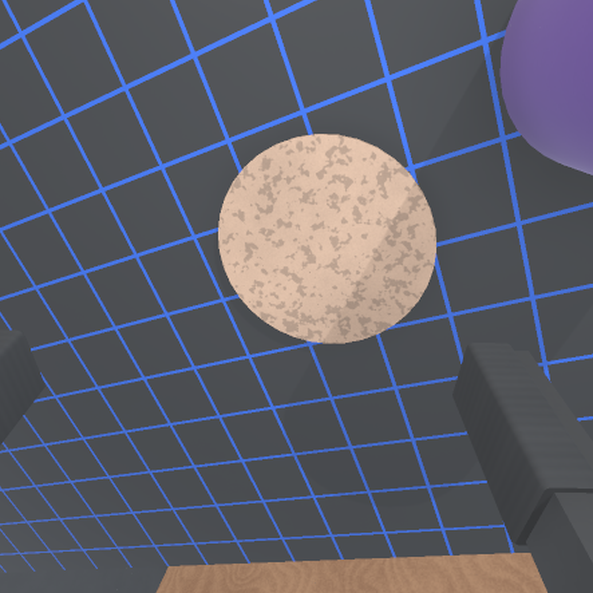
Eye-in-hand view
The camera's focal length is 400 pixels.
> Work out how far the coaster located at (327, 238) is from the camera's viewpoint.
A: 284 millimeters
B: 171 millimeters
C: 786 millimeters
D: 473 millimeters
B
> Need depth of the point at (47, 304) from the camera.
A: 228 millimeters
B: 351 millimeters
A
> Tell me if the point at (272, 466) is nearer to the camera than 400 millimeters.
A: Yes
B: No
A
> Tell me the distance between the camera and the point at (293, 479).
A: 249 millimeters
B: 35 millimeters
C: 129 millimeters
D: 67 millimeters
A
